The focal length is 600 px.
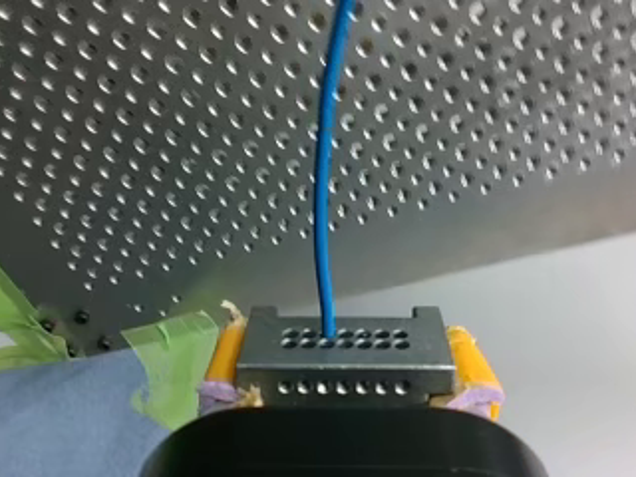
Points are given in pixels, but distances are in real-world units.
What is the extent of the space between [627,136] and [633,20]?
2.74 inches

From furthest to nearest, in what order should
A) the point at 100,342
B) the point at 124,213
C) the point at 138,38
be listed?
the point at 100,342
the point at 124,213
the point at 138,38

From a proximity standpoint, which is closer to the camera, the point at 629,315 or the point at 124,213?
the point at 124,213

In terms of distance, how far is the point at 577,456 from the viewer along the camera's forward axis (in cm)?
57.2

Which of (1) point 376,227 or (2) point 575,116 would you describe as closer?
(2) point 575,116

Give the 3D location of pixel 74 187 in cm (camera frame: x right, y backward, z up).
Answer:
(-15.1, -37.9, 3.1)

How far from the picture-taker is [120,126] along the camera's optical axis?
0.352 m

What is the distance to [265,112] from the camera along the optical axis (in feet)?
1.140

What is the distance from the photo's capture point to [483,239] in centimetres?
40.2

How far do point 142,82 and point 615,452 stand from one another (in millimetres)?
535

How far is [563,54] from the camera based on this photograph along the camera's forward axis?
1.059ft

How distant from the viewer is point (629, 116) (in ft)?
1.130

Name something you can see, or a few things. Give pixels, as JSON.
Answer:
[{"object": "cable", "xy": [324, 169]}, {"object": "grey connector block", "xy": [346, 364]}]

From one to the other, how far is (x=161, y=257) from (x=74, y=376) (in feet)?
0.711

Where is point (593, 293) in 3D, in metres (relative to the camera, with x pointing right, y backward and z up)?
(0.202, -0.433, -0.040)

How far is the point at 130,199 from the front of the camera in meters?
0.384

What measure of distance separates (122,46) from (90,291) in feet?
0.613

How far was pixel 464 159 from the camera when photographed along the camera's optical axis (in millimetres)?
364
